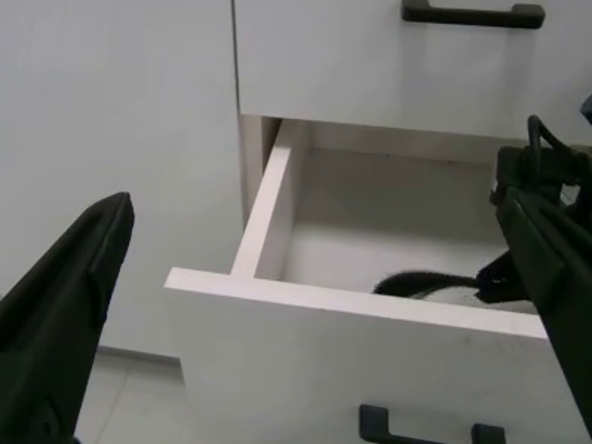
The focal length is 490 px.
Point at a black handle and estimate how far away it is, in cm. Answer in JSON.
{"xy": [474, 17], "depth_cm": 35.2}
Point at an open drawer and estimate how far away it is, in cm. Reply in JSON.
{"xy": [407, 394], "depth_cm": 33.3}
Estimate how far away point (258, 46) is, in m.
0.410
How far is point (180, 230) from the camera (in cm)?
55.6
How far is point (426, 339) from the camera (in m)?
0.292
